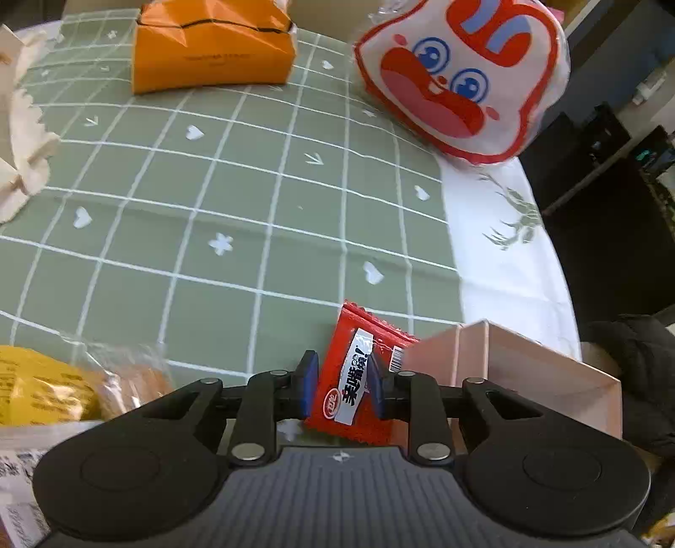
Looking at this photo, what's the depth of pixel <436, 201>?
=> 26.7 cm
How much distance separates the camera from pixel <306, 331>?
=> 17.7 cm
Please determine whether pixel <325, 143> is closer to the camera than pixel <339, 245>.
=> nope
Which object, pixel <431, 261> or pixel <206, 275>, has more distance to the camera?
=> pixel <431, 261>
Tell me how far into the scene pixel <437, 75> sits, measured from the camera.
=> 24.3 cm
